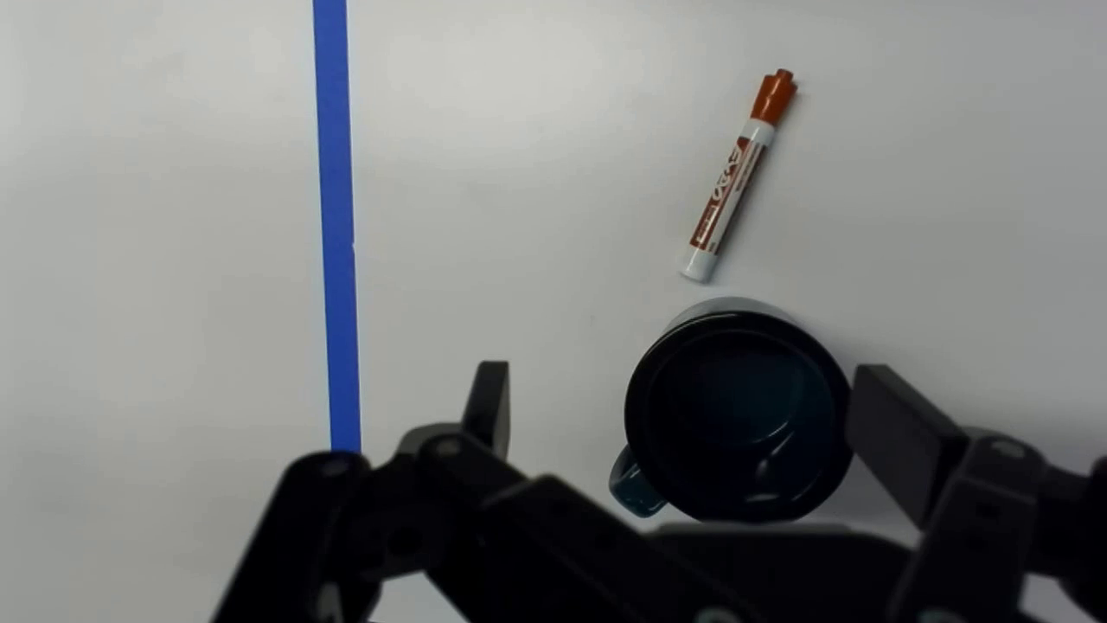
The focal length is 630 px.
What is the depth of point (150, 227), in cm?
46.4
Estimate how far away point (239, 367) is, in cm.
46.5
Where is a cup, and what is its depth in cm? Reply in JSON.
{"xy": [740, 416], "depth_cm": 33.3}
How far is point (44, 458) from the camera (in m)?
0.525
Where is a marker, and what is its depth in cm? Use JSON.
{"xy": [730, 181], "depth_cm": 35.4}
